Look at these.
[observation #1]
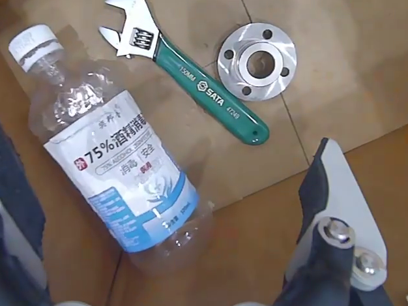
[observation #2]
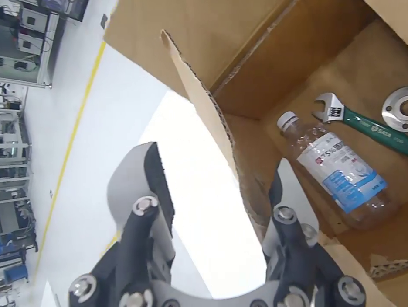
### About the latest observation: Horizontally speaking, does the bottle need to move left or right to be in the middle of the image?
Left

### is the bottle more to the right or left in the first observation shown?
Left

